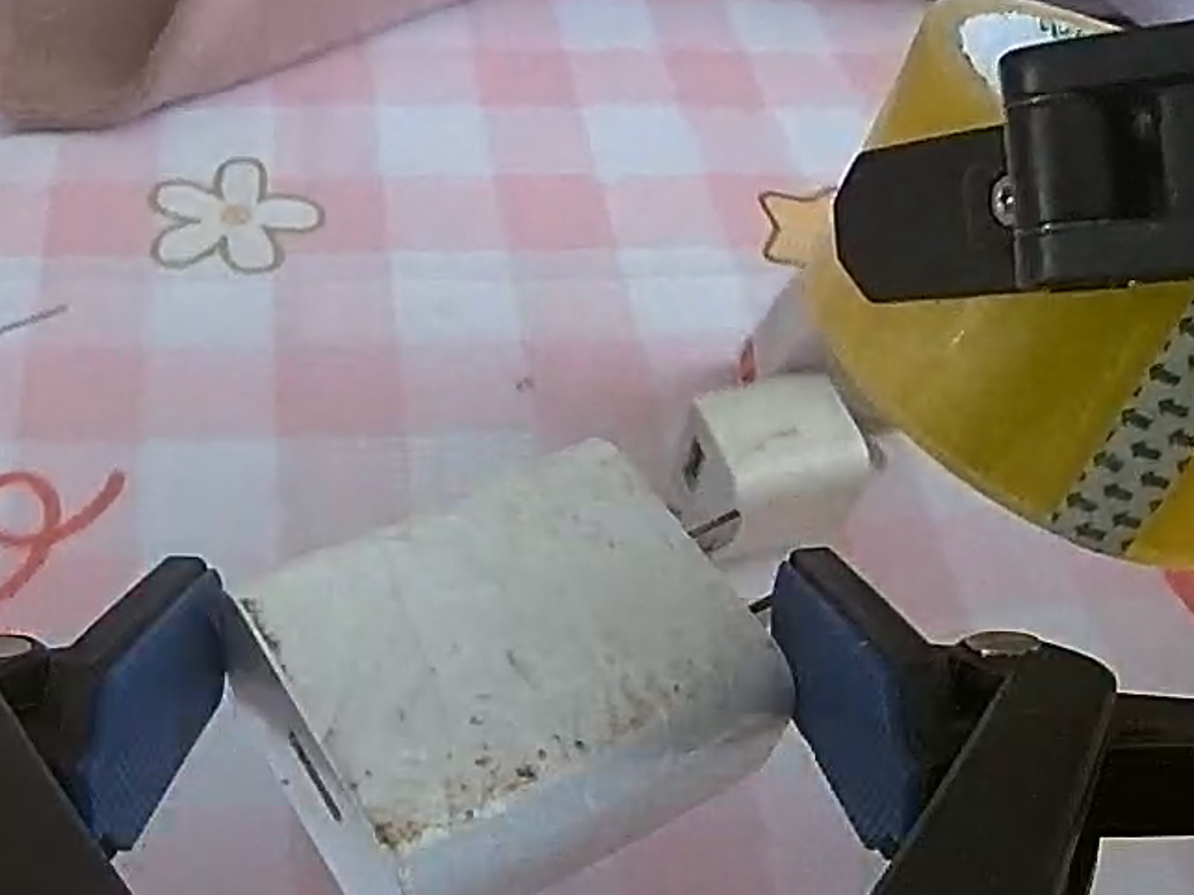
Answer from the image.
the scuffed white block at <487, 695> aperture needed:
4.7 centimetres
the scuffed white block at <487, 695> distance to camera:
12.4 centimetres
